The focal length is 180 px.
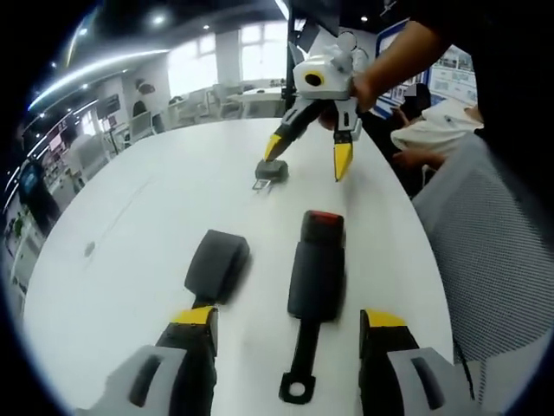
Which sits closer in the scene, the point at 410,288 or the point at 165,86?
the point at 410,288

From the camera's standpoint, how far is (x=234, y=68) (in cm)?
294.4

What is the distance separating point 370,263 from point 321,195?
0.137m

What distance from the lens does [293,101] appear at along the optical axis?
77.9 cm

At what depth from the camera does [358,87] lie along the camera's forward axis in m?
0.218

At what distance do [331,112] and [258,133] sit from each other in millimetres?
310

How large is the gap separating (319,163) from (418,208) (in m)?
0.220

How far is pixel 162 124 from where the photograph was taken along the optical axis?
2529 millimetres

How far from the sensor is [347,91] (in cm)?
20.1

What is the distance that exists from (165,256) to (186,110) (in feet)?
14.002

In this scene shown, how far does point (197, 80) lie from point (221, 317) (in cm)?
487.9

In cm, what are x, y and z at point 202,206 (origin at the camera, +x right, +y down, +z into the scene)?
(-13.3, -2.5, 27.8)

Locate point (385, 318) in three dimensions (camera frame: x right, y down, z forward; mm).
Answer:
(59, 56, 84)

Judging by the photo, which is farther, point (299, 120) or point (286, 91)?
point (286, 91)

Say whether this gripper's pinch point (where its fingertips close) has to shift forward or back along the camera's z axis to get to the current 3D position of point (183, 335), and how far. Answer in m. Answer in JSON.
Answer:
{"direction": "back", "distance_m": 0.047}

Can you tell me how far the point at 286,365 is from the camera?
0.419 feet

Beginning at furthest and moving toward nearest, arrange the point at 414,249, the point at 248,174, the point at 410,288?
the point at 248,174, the point at 414,249, the point at 410,288

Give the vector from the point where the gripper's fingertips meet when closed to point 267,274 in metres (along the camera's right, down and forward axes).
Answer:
(-0.022, -0.001, 0.080)

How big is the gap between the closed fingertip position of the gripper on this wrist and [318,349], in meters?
0.069

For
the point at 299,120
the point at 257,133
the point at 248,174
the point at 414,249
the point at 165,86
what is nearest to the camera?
the point at 414,249

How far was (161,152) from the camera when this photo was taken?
19.44 inches

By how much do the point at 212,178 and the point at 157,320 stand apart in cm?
27.5

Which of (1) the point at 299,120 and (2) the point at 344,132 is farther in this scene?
(1) the point at 299,120

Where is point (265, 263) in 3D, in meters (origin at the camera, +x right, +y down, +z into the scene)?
(-0.022, 0.048, 0.205)

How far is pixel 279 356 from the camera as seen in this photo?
13.4 cm

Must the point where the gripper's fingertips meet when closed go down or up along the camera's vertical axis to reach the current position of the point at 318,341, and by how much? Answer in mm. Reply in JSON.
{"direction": "down", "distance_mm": 53}

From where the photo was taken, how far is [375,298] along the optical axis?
16.9 centimetres
